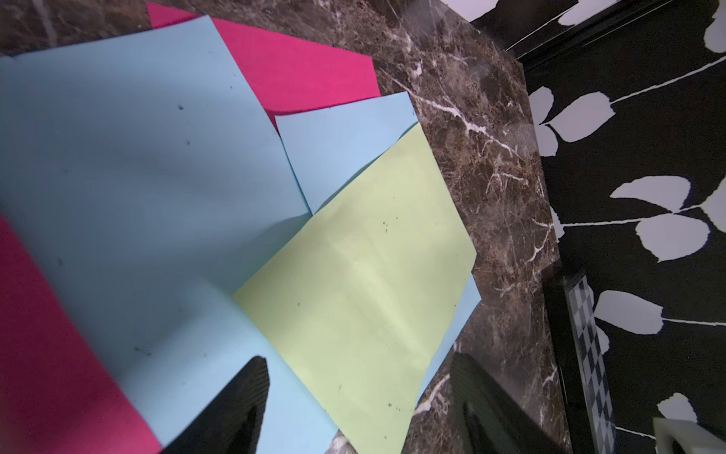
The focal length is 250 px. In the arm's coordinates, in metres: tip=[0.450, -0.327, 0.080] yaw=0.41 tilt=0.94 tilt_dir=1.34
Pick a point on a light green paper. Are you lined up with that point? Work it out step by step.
Light green paper: at (351, 300)
Spot straight below the gripper: (290, 340)
Gap right in the picture ≈ 0.042 m
Gap up in the picture ≈ 0.018 m
Picture right, in the arm's axes = (cos(yaw), sin(yaw)) = (cos(0.41), sin(0.41)) = (0.917, 0.399)
Picture up, in the arm's axes = (-sin(yaw), cos(yaw)) = (-0.399, 0.917)
Move = gap right × picture right + gap up × picture up = 0.042 × (0.917, 0.399) + 0.018 × (-0.399, 0.917) = (0.031, 0.033) m
New position = tip + move = (0.450, -0.327) + (0.031, 0.033) = (0.481, -0.294) m
Distance to move = √(0.031² + 0.033²) = 0.045 m
Lined up (within 0.02 m)? 0.045 ≥ 0.02, so no
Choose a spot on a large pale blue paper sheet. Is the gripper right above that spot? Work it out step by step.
Large pale blue paper sheet: at (152, 202)
Spot straight below the gripper: (290, 340)
Gap right in the picture ≈ -0.068 m
Gap up in the picture ≈ 0.060 m
Picture right, in the arm's axes = (cos(yaw), sin(yaw)) = (cos(0.41), sin(0.41)) = (0.917, 0.399)
Picture up, in the arm's axes = (-sin(yaw), cos(yaw)) = (-0.399, 0.917)
Move = gap right × picture right + gap up × picture up = -0.068 × (0.917, 0.399) + 0.060 × (-0.399, 0.917) = (-0.086, 0.028) m
New position = tip + move = (0.450, -0.327) + (-0.086, 0.028) = (0.364, -0.299) m
Distance to move = √((-0.086)² + 0.028²) = 0.090 m
Lined up (within 0.02 m)? 0.090 ≥ 0.02, so no
